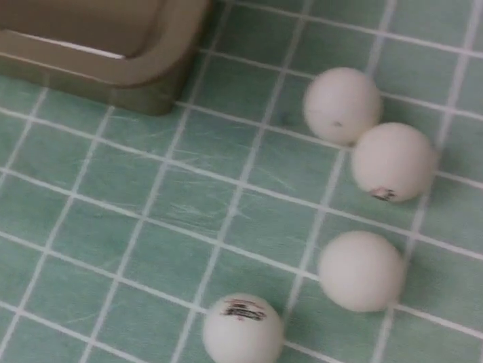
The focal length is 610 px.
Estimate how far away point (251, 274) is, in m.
0.341
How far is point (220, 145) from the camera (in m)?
0.370
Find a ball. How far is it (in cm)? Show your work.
Pixel: (360, 266)
Edge pixels: (317, 271), (403, 271)
Apparent size = 403 - 317 = 86 px
True size ≈ 4.0 cm
Distance = focal length × true size / apparent size = 610 × 4.0 / 86 = 28.4 cm
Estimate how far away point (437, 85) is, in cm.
35.5
